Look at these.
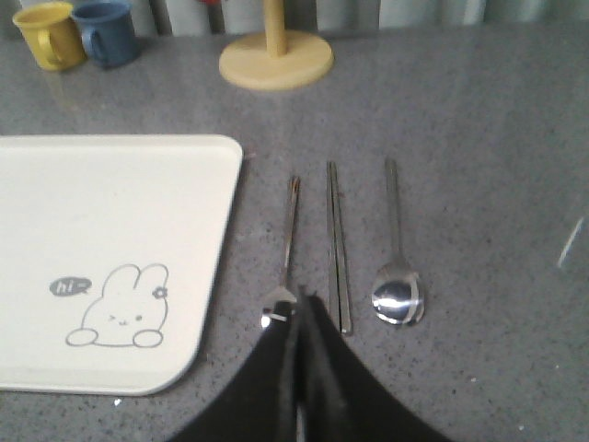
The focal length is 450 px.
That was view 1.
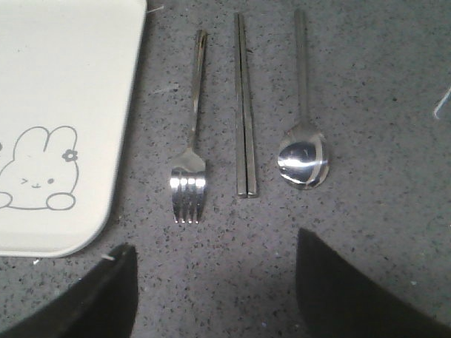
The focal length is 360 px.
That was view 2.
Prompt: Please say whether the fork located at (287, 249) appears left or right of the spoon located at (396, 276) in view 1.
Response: Left.

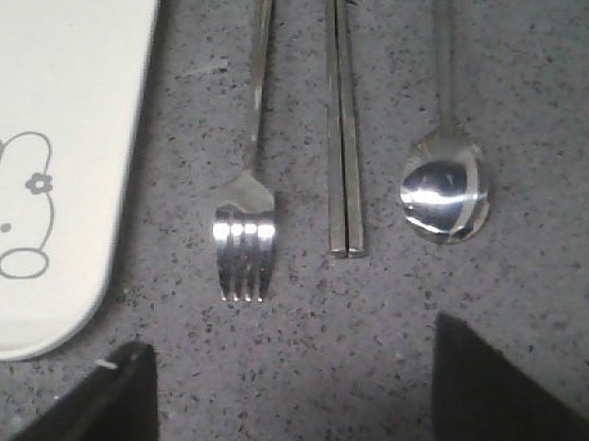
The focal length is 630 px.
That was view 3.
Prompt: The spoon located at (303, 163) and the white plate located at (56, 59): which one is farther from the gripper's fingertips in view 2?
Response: The white plate.

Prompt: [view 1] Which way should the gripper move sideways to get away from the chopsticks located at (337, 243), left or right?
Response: Left.

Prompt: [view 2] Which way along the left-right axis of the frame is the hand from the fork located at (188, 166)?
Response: Right.

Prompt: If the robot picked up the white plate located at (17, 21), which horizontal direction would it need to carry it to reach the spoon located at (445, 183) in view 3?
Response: Right.

